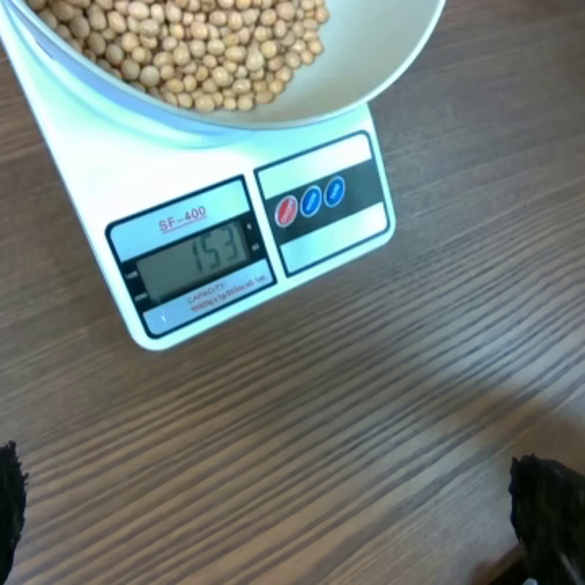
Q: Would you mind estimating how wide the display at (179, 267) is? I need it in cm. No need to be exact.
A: I'd put it at 2 cm.
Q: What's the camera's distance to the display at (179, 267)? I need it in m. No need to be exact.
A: Close to 0.24 m.
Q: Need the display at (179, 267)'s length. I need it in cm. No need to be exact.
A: Approximately 5 cm.
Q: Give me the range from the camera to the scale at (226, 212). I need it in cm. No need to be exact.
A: I'd estimate 24 cm.
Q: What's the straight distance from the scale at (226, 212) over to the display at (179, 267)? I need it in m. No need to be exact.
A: It's about 0.03 m.
